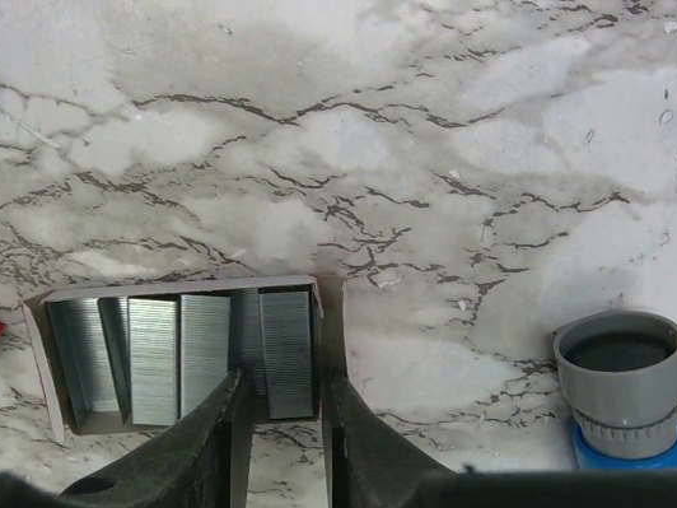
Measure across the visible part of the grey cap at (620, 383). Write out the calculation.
Actual span ≈ 3.9 cm
Endpoints: (620, 311), (620, 457)
Span in the image = 457 − 311 = 146 px
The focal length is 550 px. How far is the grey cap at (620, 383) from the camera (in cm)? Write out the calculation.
Distance from the camera = focal length × actual span ÷ span in the image = 550 × 3.9 ÷ 146 = 14.7 cm
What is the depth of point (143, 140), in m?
0.129
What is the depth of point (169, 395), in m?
0.150
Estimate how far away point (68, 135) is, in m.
0.128
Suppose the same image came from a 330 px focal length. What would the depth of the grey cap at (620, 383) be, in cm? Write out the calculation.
Distance from the camera = focal length × actual span ÷ span in the image = 330 × 3.9 ÷ 146 = 8.8 cm
